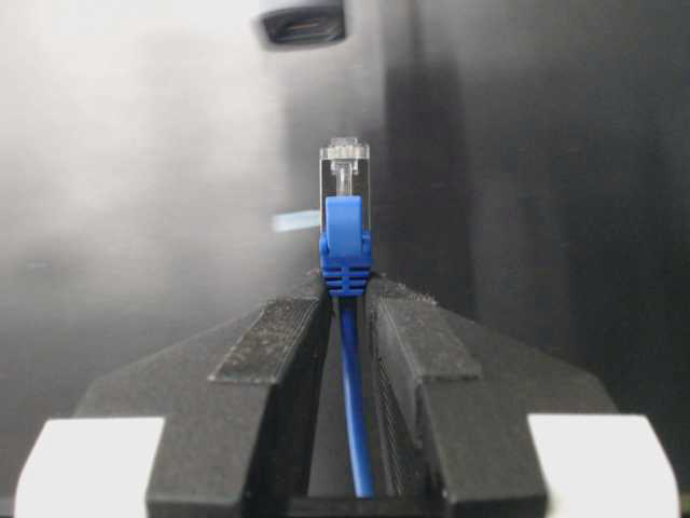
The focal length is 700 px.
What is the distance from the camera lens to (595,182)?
233 millimetres

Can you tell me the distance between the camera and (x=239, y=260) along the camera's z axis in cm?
23.8

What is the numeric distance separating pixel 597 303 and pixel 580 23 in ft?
0.337

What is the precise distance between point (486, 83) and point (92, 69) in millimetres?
148

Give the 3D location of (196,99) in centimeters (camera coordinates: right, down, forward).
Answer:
(-5.3, -6.2, 25.7)

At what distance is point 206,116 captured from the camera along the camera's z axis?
255mm

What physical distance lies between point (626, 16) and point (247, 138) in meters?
0.142

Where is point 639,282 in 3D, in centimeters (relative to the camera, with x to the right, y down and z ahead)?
(9.5, 0.4, 22.2)

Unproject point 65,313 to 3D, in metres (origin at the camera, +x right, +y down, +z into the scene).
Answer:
(-0.094, 0.015, 0.239)

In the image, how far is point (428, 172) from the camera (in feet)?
0.787

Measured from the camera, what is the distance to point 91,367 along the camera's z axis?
9.17 inches

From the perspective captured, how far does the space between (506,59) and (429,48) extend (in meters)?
0.028

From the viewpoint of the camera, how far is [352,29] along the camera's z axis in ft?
0.849

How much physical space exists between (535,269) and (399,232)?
0.046 m

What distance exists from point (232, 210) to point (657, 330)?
0.472 feet

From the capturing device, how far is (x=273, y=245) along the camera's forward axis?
0.238m

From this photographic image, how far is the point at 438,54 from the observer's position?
25.2 cm

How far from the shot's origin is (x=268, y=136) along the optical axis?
0.250m
